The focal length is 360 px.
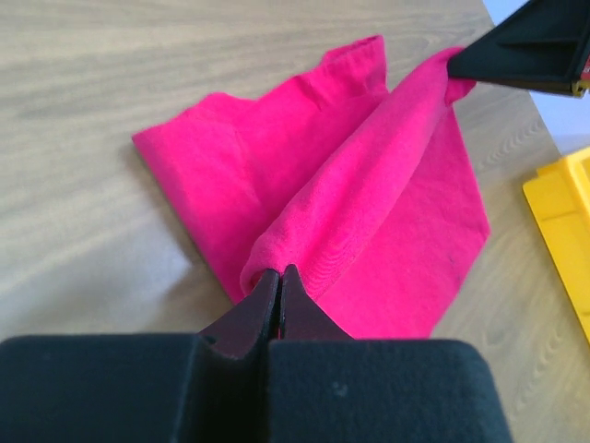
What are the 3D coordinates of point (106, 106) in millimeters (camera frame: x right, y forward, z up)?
(-115, 216, 72)

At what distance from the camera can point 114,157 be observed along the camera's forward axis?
0.692 ft

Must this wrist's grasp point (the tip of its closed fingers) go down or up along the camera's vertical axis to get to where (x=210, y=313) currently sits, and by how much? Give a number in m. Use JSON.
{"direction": "down", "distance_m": 0.034}

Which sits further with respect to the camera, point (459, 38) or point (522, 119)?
point (522, 119)

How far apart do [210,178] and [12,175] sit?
0.331ft

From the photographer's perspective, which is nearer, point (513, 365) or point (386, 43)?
point (513, 365)

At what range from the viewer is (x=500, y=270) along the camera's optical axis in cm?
38.7

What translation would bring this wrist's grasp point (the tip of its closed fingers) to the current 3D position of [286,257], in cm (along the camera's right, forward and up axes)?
(0.2, 0.5, 0.5)

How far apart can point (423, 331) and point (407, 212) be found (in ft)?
0.324

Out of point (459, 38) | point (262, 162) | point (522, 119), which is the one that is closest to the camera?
point (262, 162)

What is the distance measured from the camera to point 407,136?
0.222 meters

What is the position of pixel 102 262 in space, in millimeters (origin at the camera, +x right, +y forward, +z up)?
(-105, 194, -20)

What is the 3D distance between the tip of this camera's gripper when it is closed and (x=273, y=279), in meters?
0.027

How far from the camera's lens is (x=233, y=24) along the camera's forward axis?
284 millimetres

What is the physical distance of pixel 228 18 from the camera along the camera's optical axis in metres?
0.282

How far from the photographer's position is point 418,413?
29 mm

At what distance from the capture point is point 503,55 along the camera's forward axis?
237 millimetres

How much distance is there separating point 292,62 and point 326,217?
18.5 cm

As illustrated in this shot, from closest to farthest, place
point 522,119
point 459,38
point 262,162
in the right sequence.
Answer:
point 262,162, point 459,38, point 522,119

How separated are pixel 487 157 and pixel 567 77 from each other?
0.241 m

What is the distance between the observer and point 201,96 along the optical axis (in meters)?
0.252

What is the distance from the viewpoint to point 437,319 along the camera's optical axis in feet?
0.983

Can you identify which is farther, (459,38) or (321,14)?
(459,38)

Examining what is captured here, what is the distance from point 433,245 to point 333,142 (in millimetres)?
127

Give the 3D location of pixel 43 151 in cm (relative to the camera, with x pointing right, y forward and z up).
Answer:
(-13.7, 19.2, 4.0)

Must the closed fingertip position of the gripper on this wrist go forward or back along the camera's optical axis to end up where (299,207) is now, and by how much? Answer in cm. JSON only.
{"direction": "forward", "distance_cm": 2.6}

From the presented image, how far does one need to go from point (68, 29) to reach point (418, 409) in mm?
273
